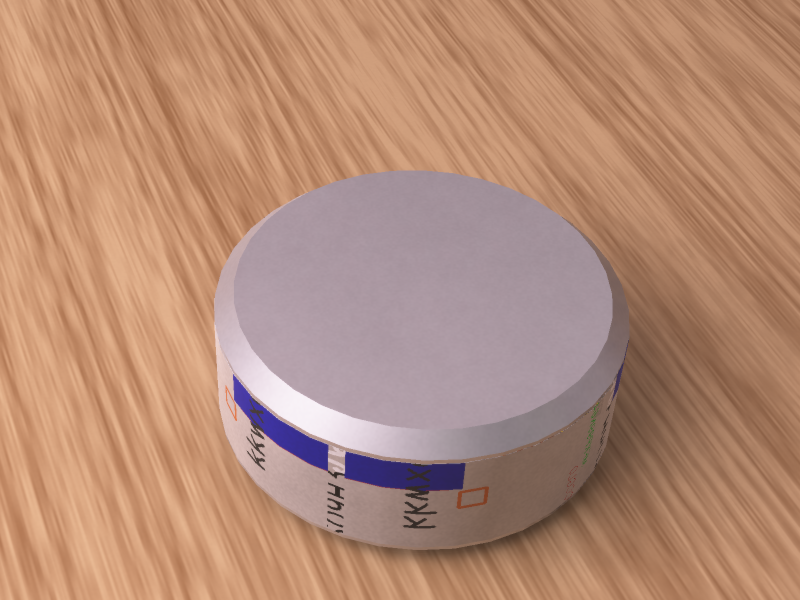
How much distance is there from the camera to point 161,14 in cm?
42.9

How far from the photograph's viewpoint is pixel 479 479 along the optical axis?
273 millimetres

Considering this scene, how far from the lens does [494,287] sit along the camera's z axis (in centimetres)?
29.7

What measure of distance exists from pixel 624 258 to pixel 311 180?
0.271ft

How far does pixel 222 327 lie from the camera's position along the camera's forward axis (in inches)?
11.38

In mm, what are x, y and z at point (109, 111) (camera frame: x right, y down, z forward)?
(-78, -51, 393)

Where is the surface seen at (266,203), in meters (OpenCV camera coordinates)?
(-0.034, -0.024, 0.368)

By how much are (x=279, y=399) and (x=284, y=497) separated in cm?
2.5

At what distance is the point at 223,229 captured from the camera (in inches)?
14.16

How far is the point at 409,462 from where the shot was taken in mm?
268

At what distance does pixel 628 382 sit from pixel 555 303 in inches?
1.69

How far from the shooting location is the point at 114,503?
296 mm

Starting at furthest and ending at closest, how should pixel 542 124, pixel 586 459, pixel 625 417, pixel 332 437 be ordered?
pixel 542 124, pixel 625 417, pixel 586 459, pixel 332 437

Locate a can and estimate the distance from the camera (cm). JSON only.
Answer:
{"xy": [418, 358], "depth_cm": 28.1}

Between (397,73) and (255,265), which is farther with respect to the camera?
(397,73)

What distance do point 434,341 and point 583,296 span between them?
0.034 metres

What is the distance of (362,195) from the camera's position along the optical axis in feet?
1.038

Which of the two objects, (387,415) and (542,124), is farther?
(542,124)
